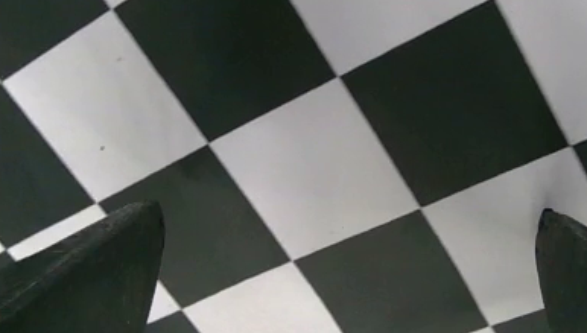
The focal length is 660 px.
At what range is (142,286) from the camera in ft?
0.476

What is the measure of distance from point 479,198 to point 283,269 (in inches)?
2.16

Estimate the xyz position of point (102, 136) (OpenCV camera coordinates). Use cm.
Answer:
(-4.7, -0.8, 16.8)

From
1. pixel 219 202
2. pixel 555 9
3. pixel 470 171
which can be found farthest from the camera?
pixel 219 202

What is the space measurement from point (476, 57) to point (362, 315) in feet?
0.250

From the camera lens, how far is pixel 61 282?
0.351 ft

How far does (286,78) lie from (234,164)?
2.7 centimetres

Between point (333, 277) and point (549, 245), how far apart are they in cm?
5.8

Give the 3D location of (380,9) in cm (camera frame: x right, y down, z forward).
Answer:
(1.9, -3.3, 13.6)

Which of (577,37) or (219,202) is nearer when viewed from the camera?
(577,37)

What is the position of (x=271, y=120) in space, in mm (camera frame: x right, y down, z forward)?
(-5, -11, 155)

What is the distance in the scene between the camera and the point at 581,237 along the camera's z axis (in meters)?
0.118

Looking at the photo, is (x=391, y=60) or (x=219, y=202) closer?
(x=391, y=60)

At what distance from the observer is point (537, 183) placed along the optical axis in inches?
5.70

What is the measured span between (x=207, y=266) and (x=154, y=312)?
0.025 m

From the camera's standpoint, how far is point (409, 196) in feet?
0.506

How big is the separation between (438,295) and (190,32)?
0.088 metres

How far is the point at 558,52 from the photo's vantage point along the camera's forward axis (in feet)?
0.428

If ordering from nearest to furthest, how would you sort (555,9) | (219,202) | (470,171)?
(555,9), (470,171), (219,202)

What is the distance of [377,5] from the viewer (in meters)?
0.136

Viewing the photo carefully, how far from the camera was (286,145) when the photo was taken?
0.156 meters

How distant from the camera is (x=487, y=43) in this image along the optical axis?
0.438 feet

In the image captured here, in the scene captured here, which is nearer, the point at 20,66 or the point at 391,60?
the point at 391,60
